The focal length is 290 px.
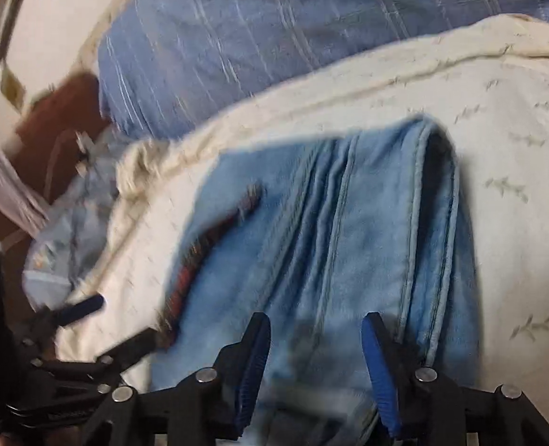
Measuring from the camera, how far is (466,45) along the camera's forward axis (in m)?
0.223

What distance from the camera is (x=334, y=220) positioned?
0.140m

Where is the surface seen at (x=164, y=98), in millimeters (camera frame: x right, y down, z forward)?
(-260, -287, 598)

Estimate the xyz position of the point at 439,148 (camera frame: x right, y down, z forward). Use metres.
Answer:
(0.082, -0.040, 0.128)

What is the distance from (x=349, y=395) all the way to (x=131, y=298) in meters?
0.327

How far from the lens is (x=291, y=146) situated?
17.4cm

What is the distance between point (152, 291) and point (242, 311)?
0.706 feet

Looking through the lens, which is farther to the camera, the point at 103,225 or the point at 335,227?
the point at 103,225

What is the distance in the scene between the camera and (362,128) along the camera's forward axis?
24.9 cm

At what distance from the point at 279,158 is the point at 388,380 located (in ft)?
0.455

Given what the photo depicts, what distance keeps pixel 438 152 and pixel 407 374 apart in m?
0.110

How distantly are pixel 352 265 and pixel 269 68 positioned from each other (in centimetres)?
44.5

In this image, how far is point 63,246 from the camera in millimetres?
512

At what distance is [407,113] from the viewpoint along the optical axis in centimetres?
22.2

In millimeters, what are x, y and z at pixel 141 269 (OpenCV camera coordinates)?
(-183, 60, 365)

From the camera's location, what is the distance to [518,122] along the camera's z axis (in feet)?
0.453

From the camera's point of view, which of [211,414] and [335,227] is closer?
[211,414]

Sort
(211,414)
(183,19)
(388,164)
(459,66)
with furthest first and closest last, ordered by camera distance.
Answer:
(183,19), (459,66), (388,164), (211,414)

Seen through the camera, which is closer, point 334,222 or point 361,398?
point 361,398

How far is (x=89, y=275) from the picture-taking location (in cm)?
47.5

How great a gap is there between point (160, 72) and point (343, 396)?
2.254ft

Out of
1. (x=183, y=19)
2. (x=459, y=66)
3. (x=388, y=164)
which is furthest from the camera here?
(x=183, y=19)

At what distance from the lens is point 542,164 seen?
0.373 ft
